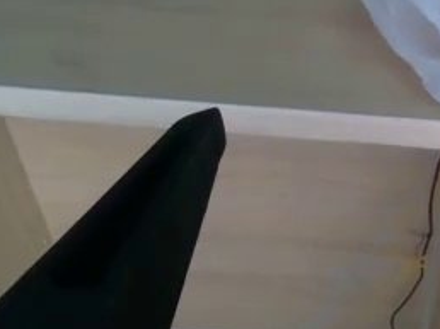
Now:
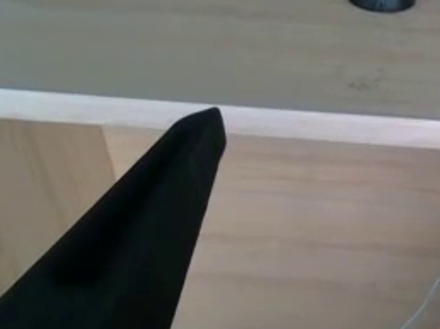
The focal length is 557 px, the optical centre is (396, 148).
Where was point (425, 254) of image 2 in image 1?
[338, 248]
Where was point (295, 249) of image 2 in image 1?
[208, 241]
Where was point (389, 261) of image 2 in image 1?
[303, 255]
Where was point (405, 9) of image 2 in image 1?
out of view
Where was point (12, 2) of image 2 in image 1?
out of view
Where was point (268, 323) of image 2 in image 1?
[191, 316]
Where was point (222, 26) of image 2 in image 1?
out of view
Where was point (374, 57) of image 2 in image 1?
[105, 33]
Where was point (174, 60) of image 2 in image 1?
out of view
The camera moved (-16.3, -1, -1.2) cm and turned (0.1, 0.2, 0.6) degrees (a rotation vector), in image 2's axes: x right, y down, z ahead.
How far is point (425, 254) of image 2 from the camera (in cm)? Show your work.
Match in image 1: (338, 248)
Lens distortion: small
With the camera's turn undone = (338, 248) rotated by (-0.1, -0.2, -0.6) degrees = (337, 250)
Shift in x = 337 - 425 = -88 px
Pixels from centre = 337 - 396 = -59 px
Depth = (focal length * move right - pixels from centre * move ahead) / shift = (557 * (-16.3) - (-59) * (-1.2)) / (-88) = (-9079.1 - 70.8) / (-88) = -9149.9 / (-88) = 104.0 cm
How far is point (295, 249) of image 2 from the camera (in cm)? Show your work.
Match in image 1: (208, 241)
Lens distortion: small
With the camera's turn undone = (208, 241) rotated by (-0.1, -0.2, -0.6) degrees = (207, 244)
Shift in x = 207 - 295 = -88 px
Pixels from centre = 207 - 396 = -189 px
Depth = (focal length * move right - pixels from centre * move ahead) / shift = (557 * (-16.3) - (-189) * (-1.2)) / (-88) = (-9079.1 - 226.8) / (-88) = -9305.9 / (-88) = 105.7 cm
